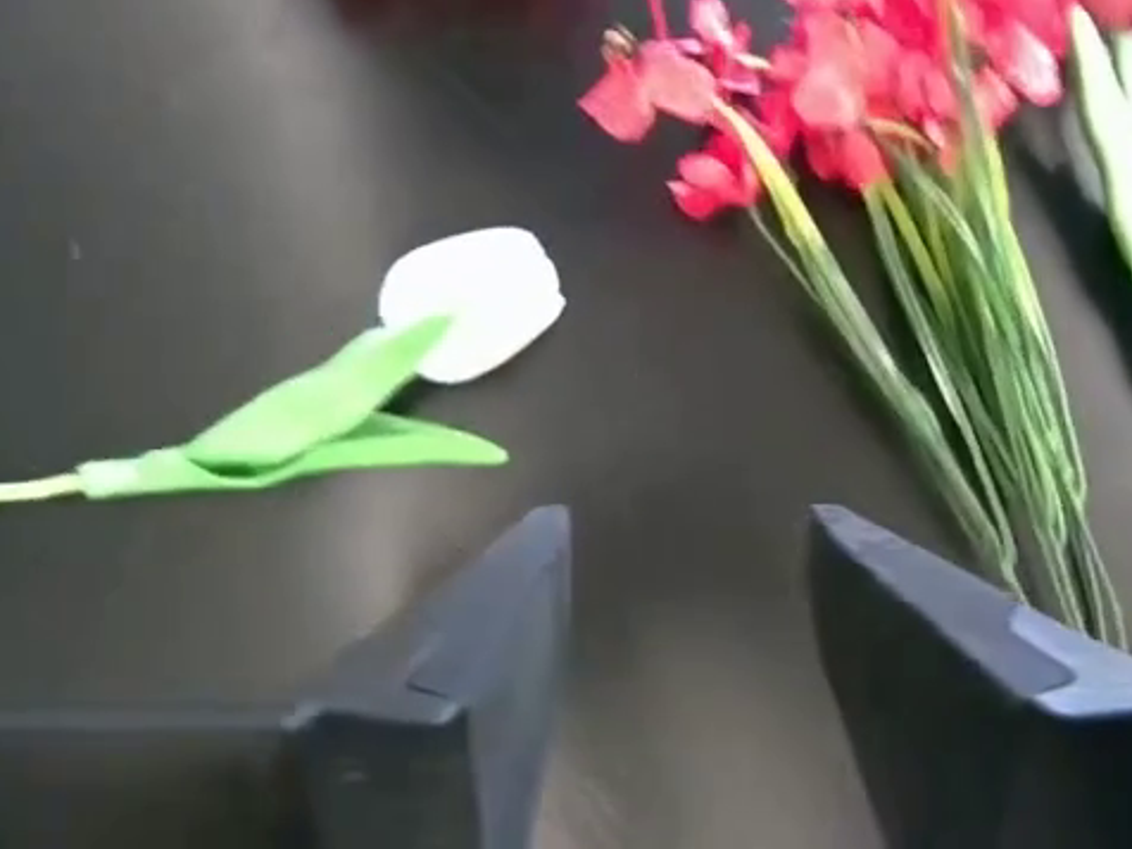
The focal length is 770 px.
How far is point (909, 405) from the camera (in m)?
0.211
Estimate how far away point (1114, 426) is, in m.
0.226
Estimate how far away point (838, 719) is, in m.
0.211
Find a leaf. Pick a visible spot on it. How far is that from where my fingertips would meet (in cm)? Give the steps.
Where the fingertips would meet: pixel (707, 544), depth ~ 10.9 cm
Leaf: pixel (317, 405), depth ~ 18.8 cm
Forward = object depth - fingertip depth = 18.8 - 10.9 = 7.9 cm
Right of the fingertips ~ -8.7 cm
Down from the fingertips ~ -2.0 cm
Total distance = sqrt(forward**2 + right**2 + down**2) = sqrt(7.9**2 + (-8.7)**2 + (-2.0)**2) = 11.9 cm
